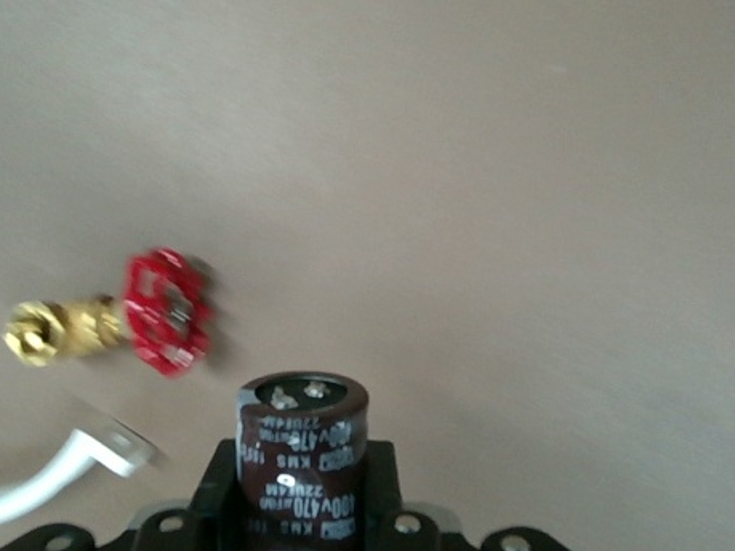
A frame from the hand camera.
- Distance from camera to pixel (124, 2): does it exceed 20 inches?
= No.
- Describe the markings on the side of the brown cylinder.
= upside-down white printed letters and numbers
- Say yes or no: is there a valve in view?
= yes
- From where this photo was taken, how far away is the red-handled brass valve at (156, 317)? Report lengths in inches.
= 9.2
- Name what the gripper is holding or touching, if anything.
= a dark brown cylindrical capacitor
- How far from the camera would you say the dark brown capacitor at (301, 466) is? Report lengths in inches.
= 5.2
